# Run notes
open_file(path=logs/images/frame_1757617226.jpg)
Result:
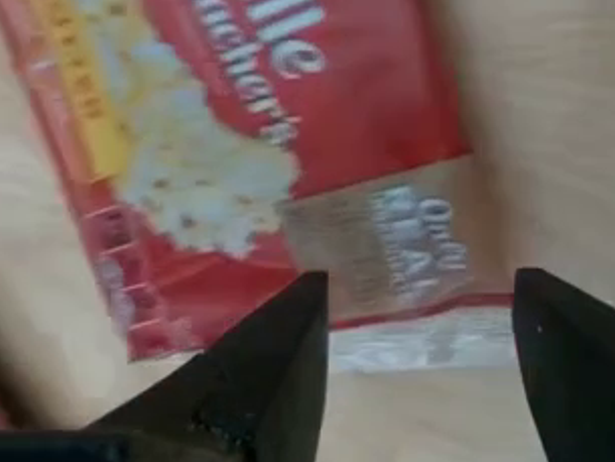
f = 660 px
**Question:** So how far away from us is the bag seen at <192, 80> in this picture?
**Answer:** Roughly 138 millimeters

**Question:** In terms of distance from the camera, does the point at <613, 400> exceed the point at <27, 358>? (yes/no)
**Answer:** No

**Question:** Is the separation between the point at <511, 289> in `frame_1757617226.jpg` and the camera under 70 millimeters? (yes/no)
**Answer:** No

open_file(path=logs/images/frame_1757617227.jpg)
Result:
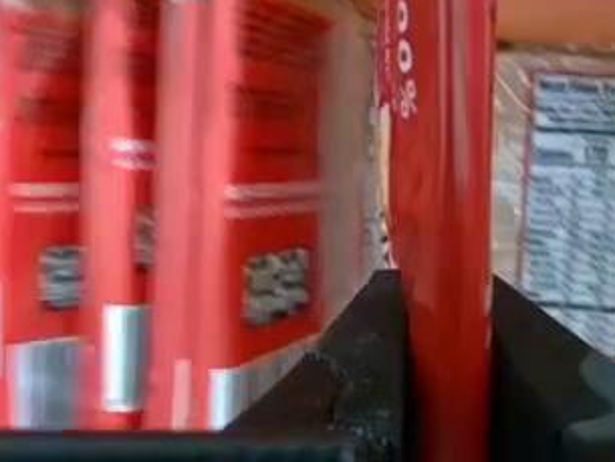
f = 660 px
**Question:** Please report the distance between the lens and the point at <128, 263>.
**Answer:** Roughly 165 millimeters

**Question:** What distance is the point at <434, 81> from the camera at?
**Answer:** Roughly 73 millimeters

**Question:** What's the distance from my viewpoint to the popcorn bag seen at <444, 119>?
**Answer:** Roughly 72 millimeters

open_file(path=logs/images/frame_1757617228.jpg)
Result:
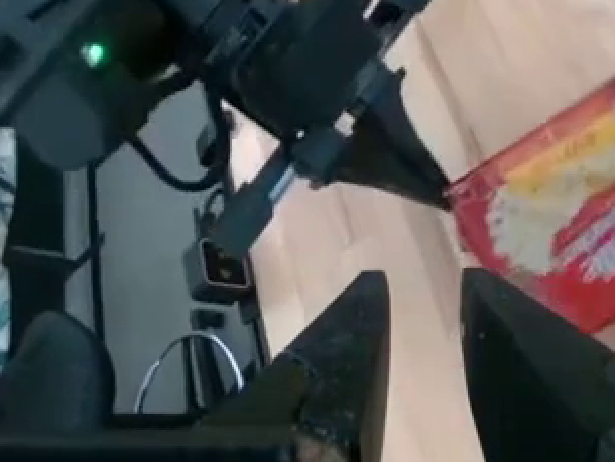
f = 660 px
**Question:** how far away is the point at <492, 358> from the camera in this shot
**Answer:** Roughly 86 millimeters

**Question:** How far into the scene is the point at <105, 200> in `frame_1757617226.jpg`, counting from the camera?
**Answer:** Roughly 163 millimeters

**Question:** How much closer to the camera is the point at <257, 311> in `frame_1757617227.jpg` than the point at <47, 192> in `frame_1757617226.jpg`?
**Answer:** 40 millimeters

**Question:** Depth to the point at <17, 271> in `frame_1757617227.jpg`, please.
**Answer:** Roughly 171 millimeters

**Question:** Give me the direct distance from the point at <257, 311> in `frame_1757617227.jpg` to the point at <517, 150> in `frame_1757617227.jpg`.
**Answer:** Roughly 124 millimeters

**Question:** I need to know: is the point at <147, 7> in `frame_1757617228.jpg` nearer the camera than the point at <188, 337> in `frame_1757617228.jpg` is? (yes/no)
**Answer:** Yes

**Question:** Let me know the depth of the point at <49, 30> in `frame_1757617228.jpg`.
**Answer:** Roughly 261 millimeters

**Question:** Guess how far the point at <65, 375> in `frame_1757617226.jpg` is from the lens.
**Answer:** Roughly 218 millimeters

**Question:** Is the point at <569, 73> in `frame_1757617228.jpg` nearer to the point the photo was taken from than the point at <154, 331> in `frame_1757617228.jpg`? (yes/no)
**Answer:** Yes

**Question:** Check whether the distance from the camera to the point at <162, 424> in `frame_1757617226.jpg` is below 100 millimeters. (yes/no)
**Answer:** Yes

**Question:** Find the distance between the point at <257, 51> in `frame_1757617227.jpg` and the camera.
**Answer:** Roughly 144 millimeters

